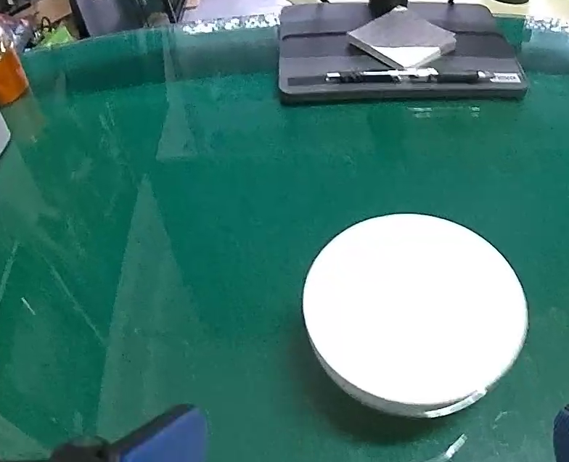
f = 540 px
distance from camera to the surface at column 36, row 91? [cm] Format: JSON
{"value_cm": 54.2}
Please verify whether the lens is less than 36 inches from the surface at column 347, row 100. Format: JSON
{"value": true}
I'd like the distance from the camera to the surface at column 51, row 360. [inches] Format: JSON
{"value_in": 13.0}
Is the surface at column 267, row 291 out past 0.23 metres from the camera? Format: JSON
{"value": true}
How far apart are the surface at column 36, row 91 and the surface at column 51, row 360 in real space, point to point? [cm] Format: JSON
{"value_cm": 34.2}
